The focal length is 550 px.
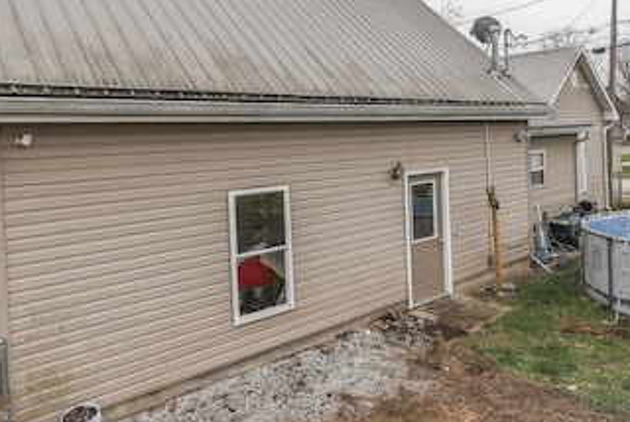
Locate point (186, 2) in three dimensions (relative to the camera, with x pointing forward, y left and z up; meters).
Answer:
(7.28, 1.65, 2.74)

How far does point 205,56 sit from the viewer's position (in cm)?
648

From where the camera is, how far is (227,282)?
6.50 metres

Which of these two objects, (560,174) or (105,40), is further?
(560,174)

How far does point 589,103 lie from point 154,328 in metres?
17.0

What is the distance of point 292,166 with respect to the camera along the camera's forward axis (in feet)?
22.6

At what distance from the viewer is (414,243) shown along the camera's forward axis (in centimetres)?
853

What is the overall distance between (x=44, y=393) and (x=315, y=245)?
3171 mm

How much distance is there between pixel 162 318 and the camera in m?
6.12

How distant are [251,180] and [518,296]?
5182 millimetres

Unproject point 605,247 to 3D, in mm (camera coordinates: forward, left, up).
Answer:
(8123, -4593, -591)

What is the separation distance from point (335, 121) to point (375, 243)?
6.51 ft

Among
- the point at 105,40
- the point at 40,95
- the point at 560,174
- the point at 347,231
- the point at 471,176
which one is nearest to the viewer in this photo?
the point at 40,95

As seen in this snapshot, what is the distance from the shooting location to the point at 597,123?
59.0 ft

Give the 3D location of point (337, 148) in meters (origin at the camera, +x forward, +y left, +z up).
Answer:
(7.33, -0.34, 0.84)

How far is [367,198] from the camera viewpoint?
7727mm

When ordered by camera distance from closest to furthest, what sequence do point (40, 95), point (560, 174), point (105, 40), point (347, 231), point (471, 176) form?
point (40, 95), point (105, 40), point (347, 231), point (471, 176), point (560, 174)

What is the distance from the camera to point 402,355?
7059 millimetres

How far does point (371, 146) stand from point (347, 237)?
4.31ft

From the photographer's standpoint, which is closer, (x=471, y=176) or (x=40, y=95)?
(x=40, y=95)

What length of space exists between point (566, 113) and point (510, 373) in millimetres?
13014

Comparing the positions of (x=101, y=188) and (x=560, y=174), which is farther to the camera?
(x=560, y=174)

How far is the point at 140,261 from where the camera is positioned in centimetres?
590
